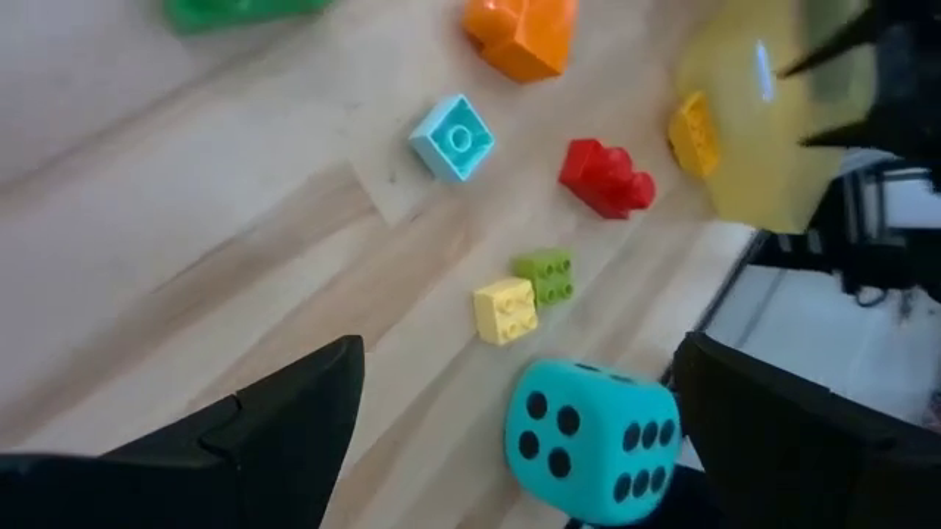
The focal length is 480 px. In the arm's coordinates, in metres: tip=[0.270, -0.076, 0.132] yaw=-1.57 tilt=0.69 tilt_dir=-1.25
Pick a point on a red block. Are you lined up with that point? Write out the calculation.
Red block: at (615, 188)
Going straight down, the gripper lands at: (306, 274)
Error right in the picture ≈ 0.195 m
Error up in the picture ≈ 0.041 m
Picture right, in the arm's axes = (cos(yaw), sin(yaw)) = (cos(-1.57), sin(-1.57)) = (0.001, -1.000)
Picture up, in the arm's axes = (-sin(yaw), cos(yaw)) = (1.000, 0.001)
Move = error right × picture right + error up × picture up = 0.195 × (0.001, -1.000) + 0.041 × (1.000, 0.001) = (0.041, -0.195) m
Goal = tip + move = (0.270, -0.076) + (0.041, -0.195) = (0.311, -0.271) m
Distance to move = √(0.041² + (-0.195)²) = 0.199 m
Lined up (within 0.02 m)? 0.199 ≥ 0.02, so no
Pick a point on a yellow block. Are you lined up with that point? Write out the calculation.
Yellow block: at (505, 300)
Going straight down, the gripper lands at: (306, 274)
Error right in the picture ≈ 0.106 m
Error up in the picture ≈ -0.023 m
Picture right, in the arm's axes = (cos(yaw), sin(yaw)) = (cos(-1.57), sin(-1.57)) = (0.001, -1.000)
Picture up, in the arm's axes = (-sin(yaw), cos(yaw)) = (1.000, 0.001)
Move = error right × picture right + error up × picture up = 0.106 × (0.001, -1.000) + (-0.023) × (1.000, 0.001) = (-0.023, -0.106) m
Goal = tip + move = (0.270, -0.076) + (-0.023, -0.106) = (0.247, -0.182) m
Distance to move = √((-0.023)² + (-0.106)²) = 0.108 m
Lined up (within 0.02 m)? 0.108 ≥ 0.02, so no
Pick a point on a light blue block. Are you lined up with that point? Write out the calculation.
Light blue block: at (452, 138)
Going straight down, the gripper lands at: (306, 274)
Error right in the picture ≈ 0.069 m
Error up in the picture ≈ 0.065 m
Picture right, in the arm's axes = (cos(yaw), sin(yaw)) = (cos(-1.57), sin(-1.57)) = (0.001, -1.000)
Picture up, in the arm's axes = (-sin(yaw), cos(yaw)) = (1.000, 0.001)
Move = error right × picture right + error up × picture up = 0.069 × (0.001, -1.000) + 0.065 × (1.000, 0.001) = (0.065, -0.069) m
Goal = tip + move = (0.270, -0.076) + (0.065, -0.069) = (0.335, -0.145) m
Distance to move = √(0.065² + (-0.069)²) = 0.095 m
Lined up (within 0.02 m)? 0.095 ≥ 0.02, so no
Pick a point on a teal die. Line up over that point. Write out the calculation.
Teal die: at (593, 440)
Going straight down, the gripper lands at: (306, 274)
Error right in the picture ≈ 0.127 m
Error up in the picture ≈ -0.096 m
Picture right, in the arm's axes = (cos(yaw), sin(yaw)) = (cos(-1.57), sin(-1.57)) = (0.001, -1.000)
Picture up, in the arm's axes = (-sin(yaw), cos(yaw)) = (1.000, 0.001)
Move = error right × picture right + error up × picture up = 0.127 × (0.001, -1.000) + (-0.096) × (1.000, 0.001) = (-0.096, -0.127) m
Goal = tip + move = (0.270, -0.076) + (-0.096, -0.127) = (0.174, -0.203) m
Distance to move = √((-0.096)² + (-0.127)²) = 0.159 m
Lined up before the move (within 0.02 m)? 0.159 ≥ 0.02, so no
